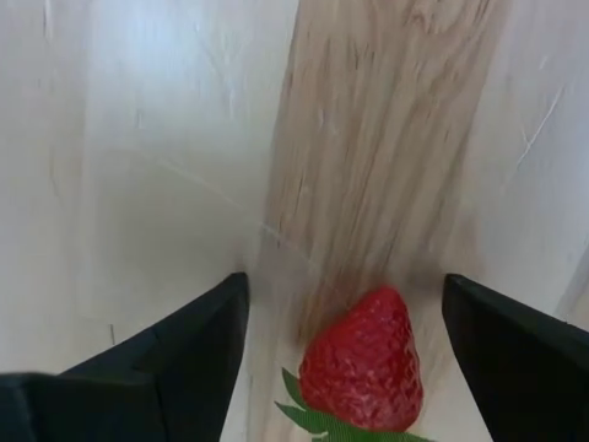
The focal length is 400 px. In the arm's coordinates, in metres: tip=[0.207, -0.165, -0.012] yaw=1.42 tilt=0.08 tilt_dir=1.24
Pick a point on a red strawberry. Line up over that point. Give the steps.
Red strawberry: pixel (363, 362)
Where the gripper would land: (342, 294)
Gap right in the picture ≈ 0.004 m
Gap up in the picture ≈ -0.012 m
Picture right, in the arm's axes = (cos(yaw), sin(yaw)) = (cos(1.42), sin(1.42)) = (0.150, 0.989)
Picture up, in the arm's axes = (-sin(yaw), cos(yaw)) = (-0.989, 0.150)
Move = gap right * picture right + gap up * picture up = 0.004 * (0.150, 0.989) + (-0.012) * (-0.989, 0.150) = (0.012, 0.002) m
Target = tip + move = (0.207, -0.165) + (0.012, 0.002) = (0.219, -0.163) m
Distance to move = sqrt(0.012^2 + 0.002^2) = 0.012 m
Already lined up (within 0.02 m)? 0.012 < 0.02, so yes
